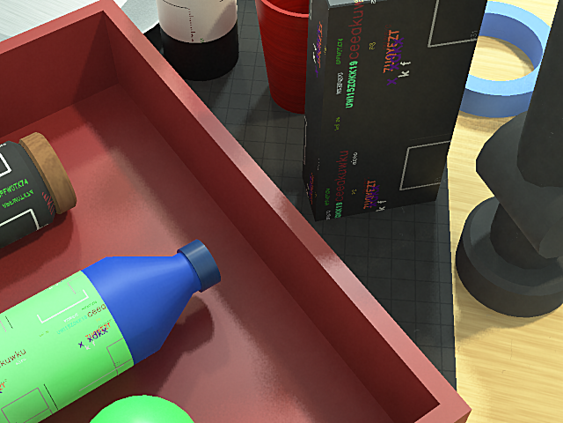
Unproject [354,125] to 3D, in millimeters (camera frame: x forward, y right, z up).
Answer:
(496, 44, 51)

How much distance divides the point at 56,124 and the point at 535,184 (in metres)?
0.352

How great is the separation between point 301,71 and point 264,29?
40 mm

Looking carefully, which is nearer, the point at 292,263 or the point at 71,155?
the point at 292,263

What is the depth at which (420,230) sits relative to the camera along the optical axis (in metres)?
0.566

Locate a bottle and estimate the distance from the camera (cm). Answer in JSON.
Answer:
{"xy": [93, 328], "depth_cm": 45.2}

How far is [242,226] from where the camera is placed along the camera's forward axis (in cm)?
54.9

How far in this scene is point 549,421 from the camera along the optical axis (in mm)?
487

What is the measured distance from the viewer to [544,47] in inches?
25.12

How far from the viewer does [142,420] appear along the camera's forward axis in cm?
41.4

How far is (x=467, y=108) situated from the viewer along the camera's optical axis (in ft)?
2.054

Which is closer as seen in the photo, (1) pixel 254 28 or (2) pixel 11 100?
(2) pixel 11 100

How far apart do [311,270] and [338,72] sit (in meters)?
0.114

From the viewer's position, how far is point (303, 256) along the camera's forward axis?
47.8 centimetres

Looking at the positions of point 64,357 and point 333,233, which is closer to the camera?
point 64,357

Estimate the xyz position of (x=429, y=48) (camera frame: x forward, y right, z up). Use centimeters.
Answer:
(45.6, 8.2, 9.0)

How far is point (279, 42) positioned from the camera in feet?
1.862

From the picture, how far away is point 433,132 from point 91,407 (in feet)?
0.871
